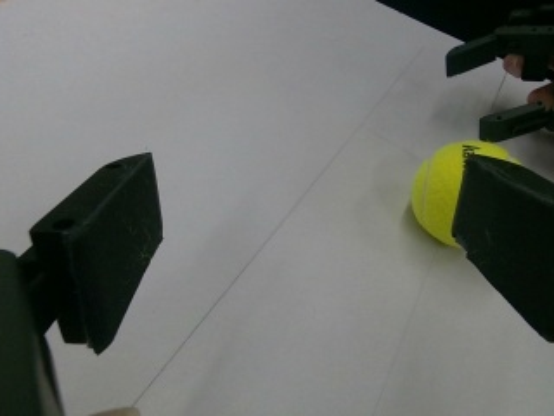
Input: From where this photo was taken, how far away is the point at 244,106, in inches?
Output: The camera is 11.5 inches from the point at 244,106.
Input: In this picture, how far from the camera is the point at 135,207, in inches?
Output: Maybe 3.5 inches.
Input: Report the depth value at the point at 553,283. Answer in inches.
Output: Approximately 2.9 inches.
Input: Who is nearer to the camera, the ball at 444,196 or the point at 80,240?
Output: Closer: the point at 80,240
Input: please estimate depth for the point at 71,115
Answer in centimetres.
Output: It's 25.2 centimetres away.
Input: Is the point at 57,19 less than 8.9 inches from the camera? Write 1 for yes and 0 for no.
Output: 0
